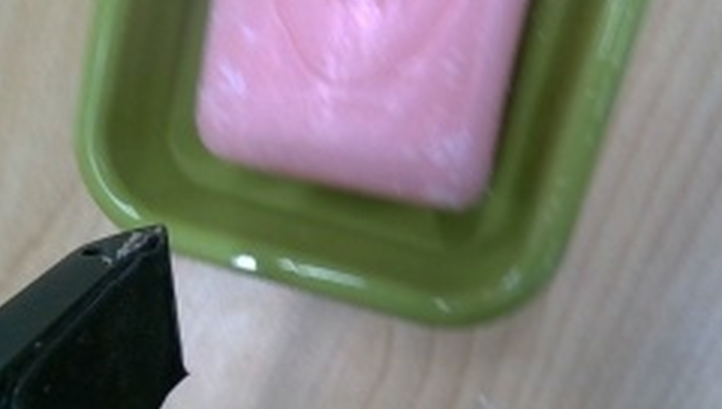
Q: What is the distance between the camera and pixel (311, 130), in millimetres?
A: about 114mm
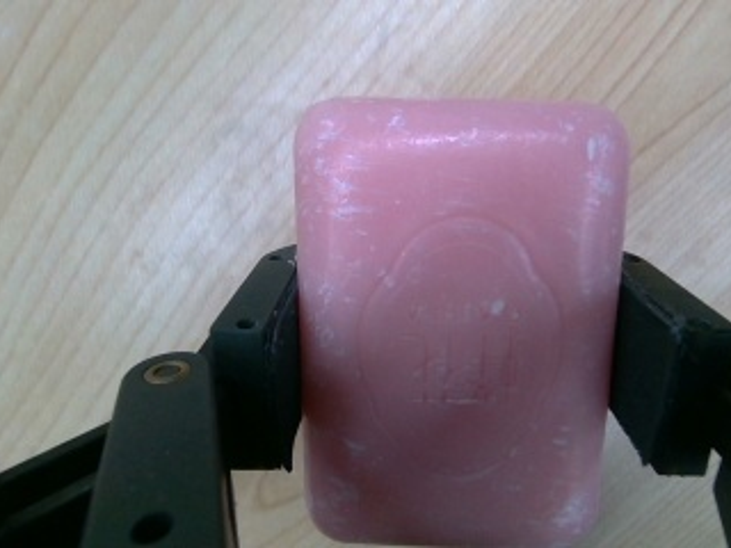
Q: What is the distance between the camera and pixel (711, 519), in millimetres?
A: about 130mm
